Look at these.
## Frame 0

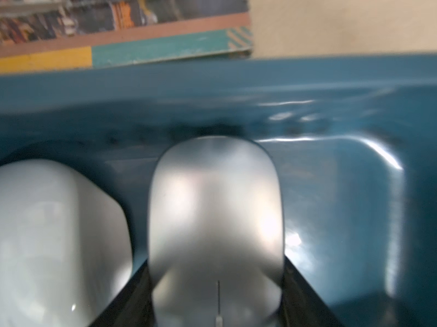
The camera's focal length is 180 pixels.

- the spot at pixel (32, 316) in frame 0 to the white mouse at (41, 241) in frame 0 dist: 2.4 cm
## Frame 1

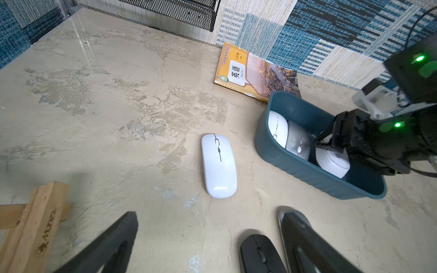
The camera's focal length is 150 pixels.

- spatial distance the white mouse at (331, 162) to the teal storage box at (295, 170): 7.0 cm
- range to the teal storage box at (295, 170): 28.8 cm
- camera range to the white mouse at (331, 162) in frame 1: 28.9 cm
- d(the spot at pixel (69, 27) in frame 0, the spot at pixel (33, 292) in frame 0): 9.1 cm
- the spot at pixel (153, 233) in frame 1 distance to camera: 20.1 cm
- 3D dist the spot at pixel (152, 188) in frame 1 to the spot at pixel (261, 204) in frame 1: 18.0 cm
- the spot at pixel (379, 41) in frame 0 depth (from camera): 8.6 cm
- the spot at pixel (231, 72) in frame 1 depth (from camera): 42.3 cm
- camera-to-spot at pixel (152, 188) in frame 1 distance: 22.9 cm
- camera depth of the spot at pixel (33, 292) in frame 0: 6.7 cm
